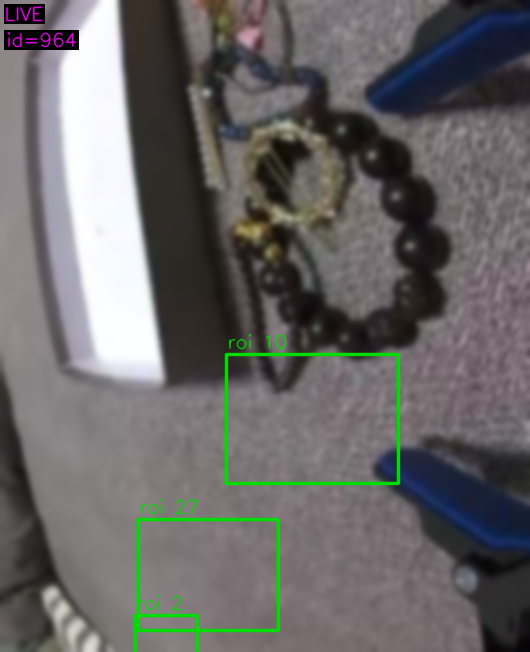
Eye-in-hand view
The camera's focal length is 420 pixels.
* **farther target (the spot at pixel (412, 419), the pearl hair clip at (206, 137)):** the pearl hair clip at (206, 137)
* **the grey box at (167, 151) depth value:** 0.172 metres
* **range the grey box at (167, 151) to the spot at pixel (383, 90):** 0.109 metres
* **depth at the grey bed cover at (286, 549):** 0.194 metres
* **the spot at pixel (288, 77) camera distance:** 0.137 metres
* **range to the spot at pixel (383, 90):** 0.095 metres
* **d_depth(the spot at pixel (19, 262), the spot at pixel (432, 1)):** 0.393 metres
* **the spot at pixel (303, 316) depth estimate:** 0.151 metres
